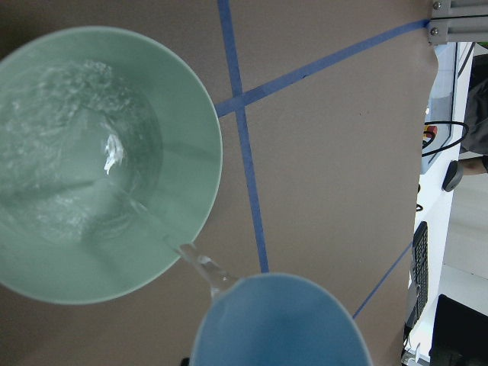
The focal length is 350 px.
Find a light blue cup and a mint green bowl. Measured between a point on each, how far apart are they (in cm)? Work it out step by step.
Light blue cup: at (278, 319), depth ≈ 17.2 cm
Mint green bowl: at (110, 140), depth ≈ 18.9 cm
Gap in the image plane ≈ 12.6 cm
Depth gap = 18.9 − 17.2 = 1.7 cm
Distance = √(gap in the image plane² + depth gap²) = √(12.6² + 1.7²) = 12.7 cm
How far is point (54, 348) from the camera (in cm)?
19.6
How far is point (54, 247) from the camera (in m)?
0.17
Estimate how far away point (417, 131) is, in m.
0.55
